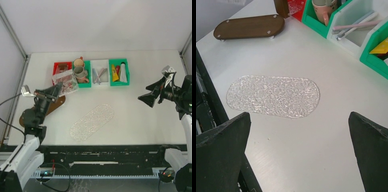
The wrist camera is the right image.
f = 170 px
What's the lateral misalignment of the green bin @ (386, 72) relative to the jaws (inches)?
right 7.4 inches
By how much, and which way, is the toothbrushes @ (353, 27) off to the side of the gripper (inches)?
right 5.5 inches
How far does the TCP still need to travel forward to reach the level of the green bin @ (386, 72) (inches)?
7.7 inches
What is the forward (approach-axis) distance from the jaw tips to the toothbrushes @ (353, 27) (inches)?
13.4 inches
